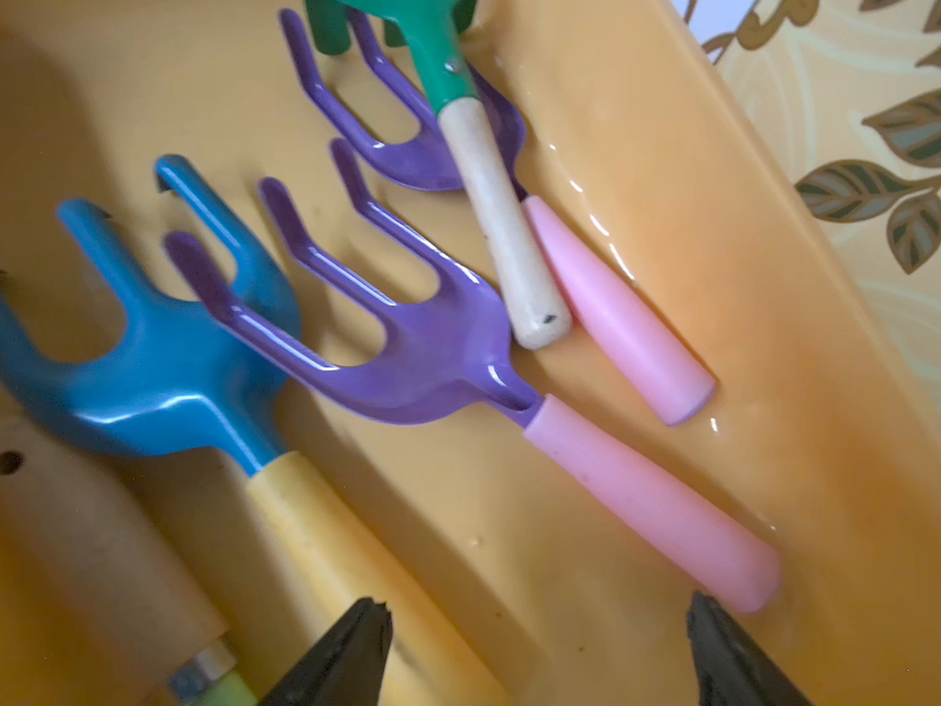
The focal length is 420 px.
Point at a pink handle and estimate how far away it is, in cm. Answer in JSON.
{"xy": [651, 500], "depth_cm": 15.0}
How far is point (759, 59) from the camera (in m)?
0.20
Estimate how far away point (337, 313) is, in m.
0.16
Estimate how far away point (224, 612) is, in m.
0.13
